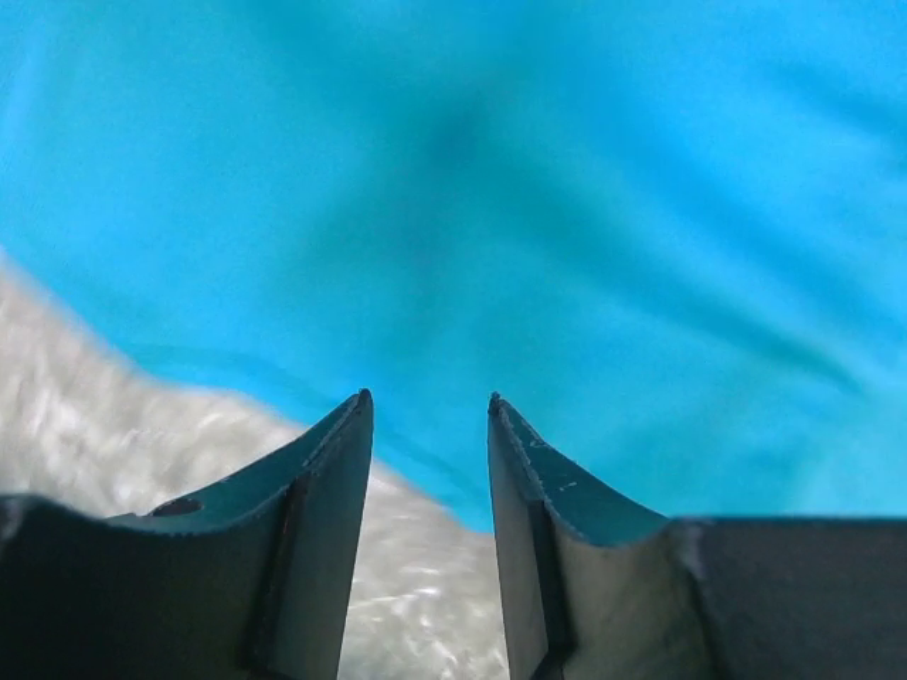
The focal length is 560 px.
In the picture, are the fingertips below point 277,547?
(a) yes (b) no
(b) no

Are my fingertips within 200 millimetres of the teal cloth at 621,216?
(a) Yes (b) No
(a) Yes

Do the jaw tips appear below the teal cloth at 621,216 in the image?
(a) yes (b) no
(a) yes

